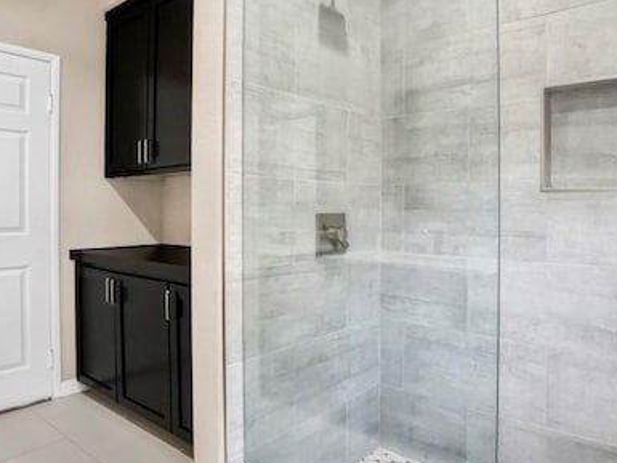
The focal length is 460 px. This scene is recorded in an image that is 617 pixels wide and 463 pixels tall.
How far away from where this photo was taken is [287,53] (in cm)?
168

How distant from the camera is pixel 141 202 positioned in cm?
326

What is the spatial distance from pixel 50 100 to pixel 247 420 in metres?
2.28

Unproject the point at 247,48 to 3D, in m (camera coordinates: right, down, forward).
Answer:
(-0.20, -0.63, 1.59)

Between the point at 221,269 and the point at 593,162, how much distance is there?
1.39 m

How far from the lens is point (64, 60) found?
2.91 m

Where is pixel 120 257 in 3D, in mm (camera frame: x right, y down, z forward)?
(-1003, 133, 2659)

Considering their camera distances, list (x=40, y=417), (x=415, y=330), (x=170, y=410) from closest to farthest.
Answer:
(x=415, y=330)
(x=170, y=410)
(x=40, y=417)

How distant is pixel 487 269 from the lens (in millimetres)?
1627

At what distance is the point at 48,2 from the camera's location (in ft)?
9.33

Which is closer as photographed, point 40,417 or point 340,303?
point 340,303

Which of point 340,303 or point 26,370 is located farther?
point 26,370

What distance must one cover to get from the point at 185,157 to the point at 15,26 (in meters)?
1.30

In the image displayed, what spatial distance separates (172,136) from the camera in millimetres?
2505

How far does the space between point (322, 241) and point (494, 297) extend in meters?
0.69

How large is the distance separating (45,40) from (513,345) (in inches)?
119

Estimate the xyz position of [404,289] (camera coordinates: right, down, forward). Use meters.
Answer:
(0.41, 0.24, 1.88)

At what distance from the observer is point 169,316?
7.42ft

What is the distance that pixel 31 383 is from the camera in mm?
2887

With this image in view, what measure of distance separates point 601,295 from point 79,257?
2809 mm

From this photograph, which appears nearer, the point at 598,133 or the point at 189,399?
the point at 598,133

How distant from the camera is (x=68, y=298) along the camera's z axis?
9.92 feet

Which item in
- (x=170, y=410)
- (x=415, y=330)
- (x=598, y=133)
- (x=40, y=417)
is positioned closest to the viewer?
(x=598, y=133)
